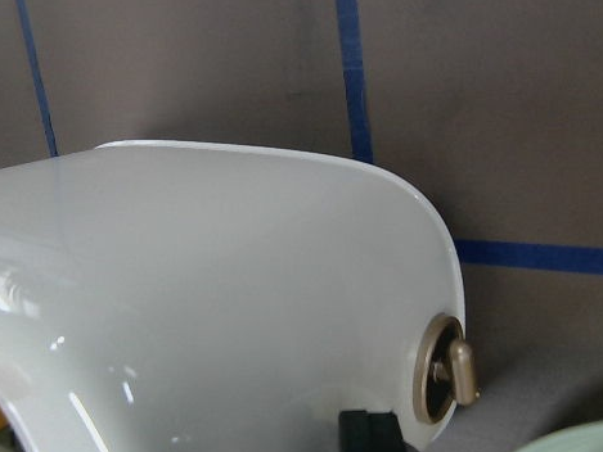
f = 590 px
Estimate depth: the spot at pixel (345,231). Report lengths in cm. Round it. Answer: Roughly 19 centimetres.
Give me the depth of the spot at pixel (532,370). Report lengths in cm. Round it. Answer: That's 23 centimetres.
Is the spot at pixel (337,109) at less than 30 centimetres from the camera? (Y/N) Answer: Y.
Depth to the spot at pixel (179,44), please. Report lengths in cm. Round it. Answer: 31 centimetres.
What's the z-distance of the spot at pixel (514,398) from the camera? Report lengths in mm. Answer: Somewhere near 241 millimetres.
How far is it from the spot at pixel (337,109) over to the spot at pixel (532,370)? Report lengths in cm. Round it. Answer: I get 13 centimetres.
